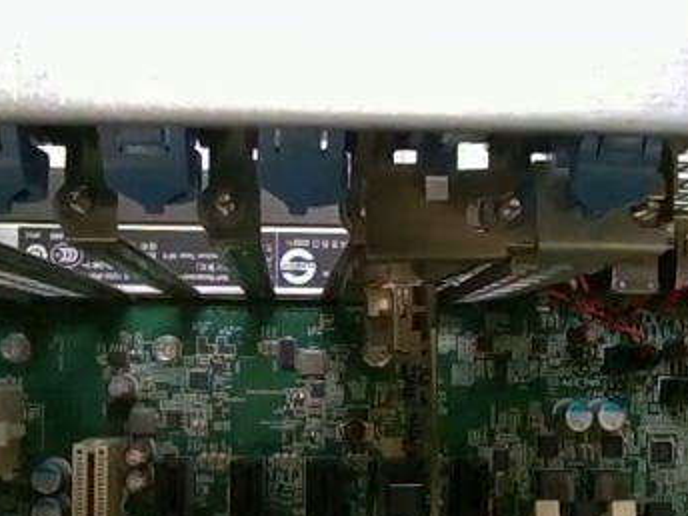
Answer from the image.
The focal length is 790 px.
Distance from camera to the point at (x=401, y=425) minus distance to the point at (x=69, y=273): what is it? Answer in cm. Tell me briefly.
Depth difference is 5.8 cm.

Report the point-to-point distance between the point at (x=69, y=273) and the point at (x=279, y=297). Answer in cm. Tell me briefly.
They're about 6.9 cm apart.

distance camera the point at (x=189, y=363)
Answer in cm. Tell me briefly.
Its depth is about 21.8 cm.

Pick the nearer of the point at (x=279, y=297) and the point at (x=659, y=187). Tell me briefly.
That's the point at (x=659, y=187).

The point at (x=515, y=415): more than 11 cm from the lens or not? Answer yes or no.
Yes

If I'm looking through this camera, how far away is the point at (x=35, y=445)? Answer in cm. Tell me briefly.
Somewhere near 21.1 cm.

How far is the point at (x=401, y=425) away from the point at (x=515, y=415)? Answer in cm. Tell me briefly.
~3.3 cm

